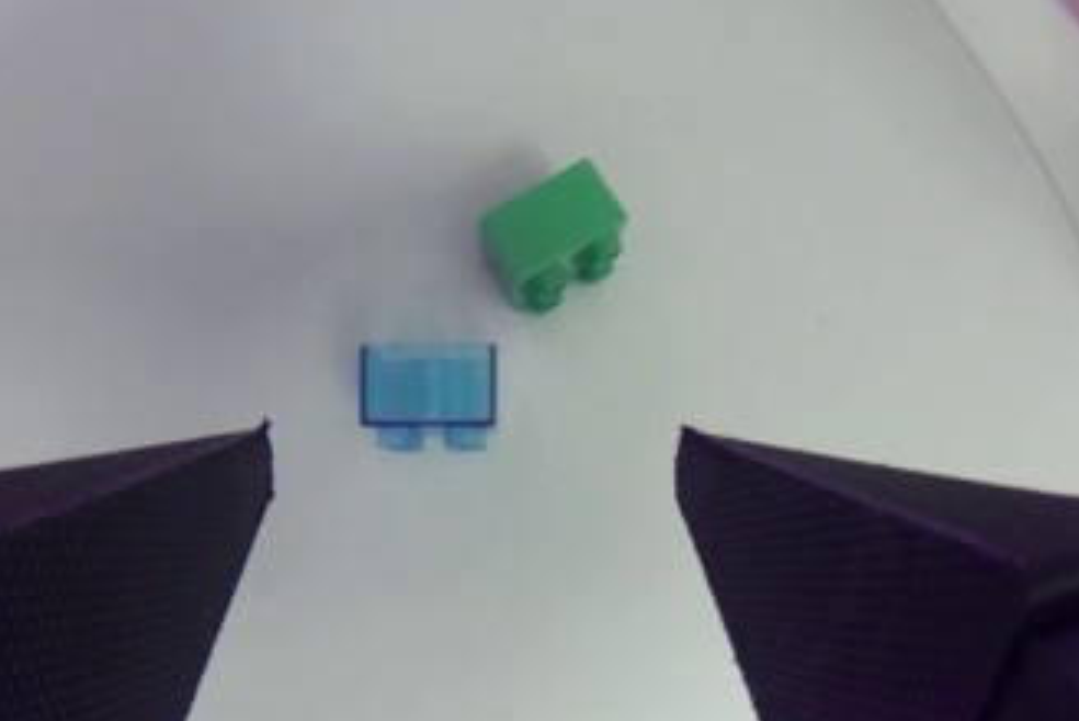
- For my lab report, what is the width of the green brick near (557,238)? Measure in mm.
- Just about 35 millimeters.
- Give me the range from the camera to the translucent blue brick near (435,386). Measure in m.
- The camera is 0.170 meters from the translucent blue brick near (435,386).
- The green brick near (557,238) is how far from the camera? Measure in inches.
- Roughly 7.0 inches from the viewpoint.
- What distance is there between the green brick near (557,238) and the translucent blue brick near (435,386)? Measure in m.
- Roughly 0.045 meters in a straight line.
